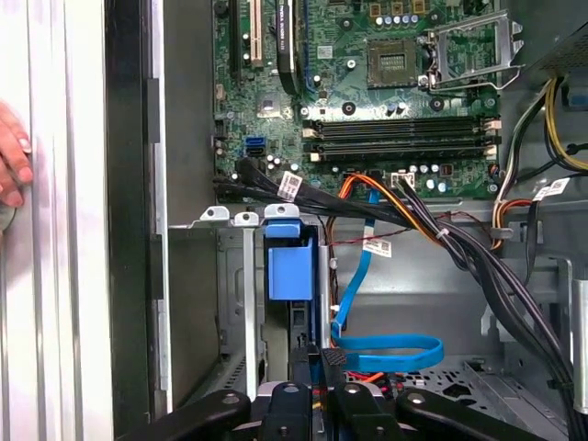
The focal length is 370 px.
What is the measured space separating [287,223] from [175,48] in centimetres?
12.1

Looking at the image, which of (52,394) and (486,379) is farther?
(52,394)

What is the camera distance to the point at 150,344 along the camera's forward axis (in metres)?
0.174

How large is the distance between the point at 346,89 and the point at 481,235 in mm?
173

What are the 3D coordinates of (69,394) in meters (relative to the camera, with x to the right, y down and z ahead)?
(-0.226, 0.171, 0.364)

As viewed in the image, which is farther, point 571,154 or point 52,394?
point 52,394

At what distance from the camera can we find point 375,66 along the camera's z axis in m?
0.316

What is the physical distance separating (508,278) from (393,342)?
0.283ft

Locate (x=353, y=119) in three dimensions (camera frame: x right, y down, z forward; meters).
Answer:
(0.053, -0.093, 0.319)

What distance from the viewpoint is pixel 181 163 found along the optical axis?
0.224 meters

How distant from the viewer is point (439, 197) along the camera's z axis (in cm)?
31.3

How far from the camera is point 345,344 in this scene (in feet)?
0.756

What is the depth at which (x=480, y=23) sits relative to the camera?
0.299 metres

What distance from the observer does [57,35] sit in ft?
1.209

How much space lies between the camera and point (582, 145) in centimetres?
30.7

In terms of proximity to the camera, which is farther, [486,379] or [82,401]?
[82,401]

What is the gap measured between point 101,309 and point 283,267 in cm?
26.6

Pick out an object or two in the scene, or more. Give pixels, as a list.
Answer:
- blue data cable (385, 363)
